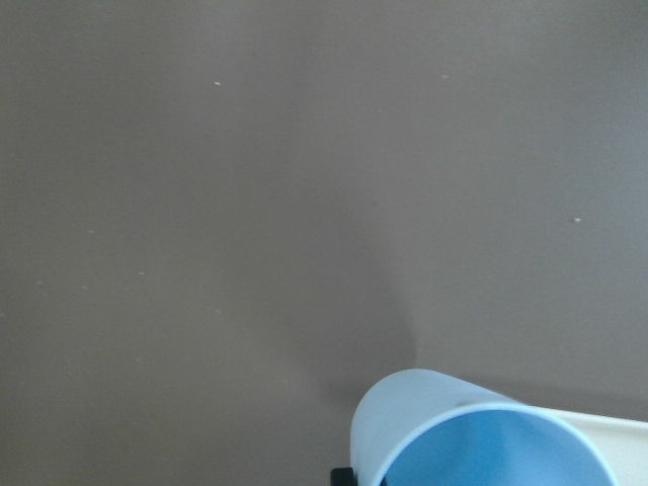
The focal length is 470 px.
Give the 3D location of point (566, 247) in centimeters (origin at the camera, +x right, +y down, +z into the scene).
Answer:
(13.3, 0.1, 25.8)

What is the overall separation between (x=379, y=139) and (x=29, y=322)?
196 millimetres

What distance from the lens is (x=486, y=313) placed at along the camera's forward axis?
25.3 centimetres

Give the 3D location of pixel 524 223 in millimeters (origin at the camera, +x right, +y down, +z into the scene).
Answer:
(109, -12, 256)

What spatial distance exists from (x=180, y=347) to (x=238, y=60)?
148mm

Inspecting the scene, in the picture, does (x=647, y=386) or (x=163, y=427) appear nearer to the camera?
(x=163, y=427)

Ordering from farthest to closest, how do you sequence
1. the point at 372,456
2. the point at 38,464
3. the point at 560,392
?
the point at 560,392 → the point at 38,464 → the point at 372,456

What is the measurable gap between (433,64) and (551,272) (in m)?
0.129

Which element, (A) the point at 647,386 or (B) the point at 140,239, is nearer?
(B) the point at 140,239

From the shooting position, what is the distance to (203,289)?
237 mm

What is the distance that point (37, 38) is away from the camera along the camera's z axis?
229 mm

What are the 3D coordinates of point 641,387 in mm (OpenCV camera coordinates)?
(177, 79, 262)

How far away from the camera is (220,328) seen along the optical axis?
0.238 meters

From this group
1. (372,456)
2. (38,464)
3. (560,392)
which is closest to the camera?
(372,456)

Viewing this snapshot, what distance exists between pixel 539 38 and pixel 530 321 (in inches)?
6.08

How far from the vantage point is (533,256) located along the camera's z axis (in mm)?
256

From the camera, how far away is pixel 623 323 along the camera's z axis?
0.261 meters

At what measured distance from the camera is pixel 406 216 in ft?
0.815

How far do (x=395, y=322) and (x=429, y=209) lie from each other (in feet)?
0.206

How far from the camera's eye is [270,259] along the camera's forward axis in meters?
0.241

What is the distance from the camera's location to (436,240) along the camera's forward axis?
0.821 ft

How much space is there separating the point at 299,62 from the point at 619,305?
0.219 metres

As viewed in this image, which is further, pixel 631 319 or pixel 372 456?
pixel 631 319
